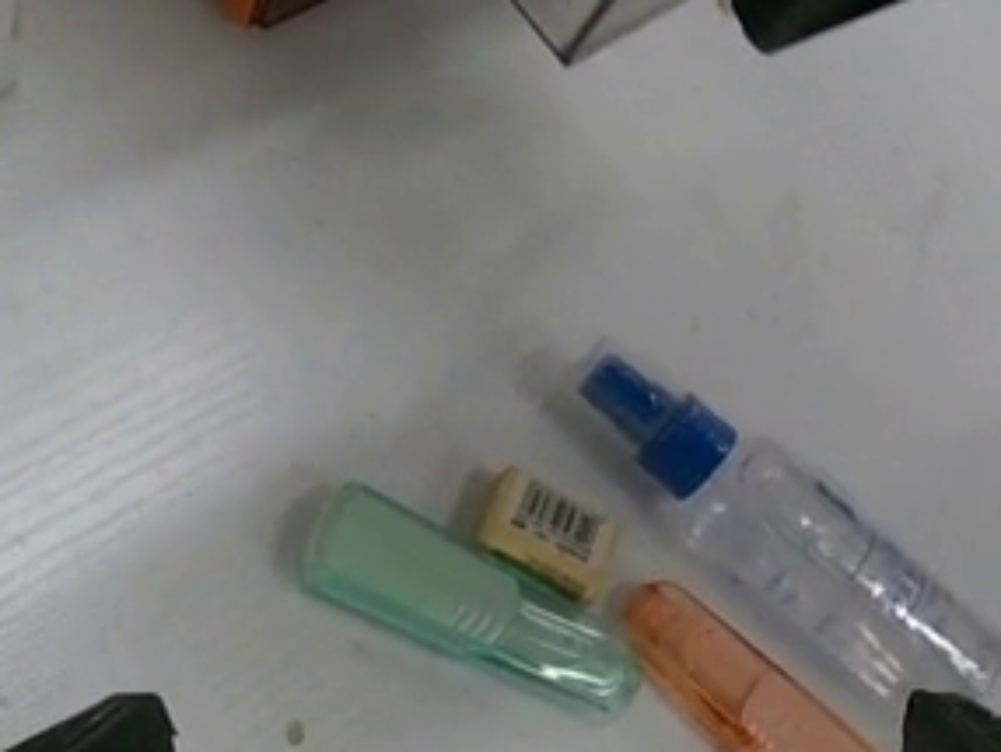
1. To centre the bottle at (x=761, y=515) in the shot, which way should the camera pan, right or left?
Right
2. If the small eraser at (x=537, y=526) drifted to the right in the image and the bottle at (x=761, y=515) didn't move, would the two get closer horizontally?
Yes
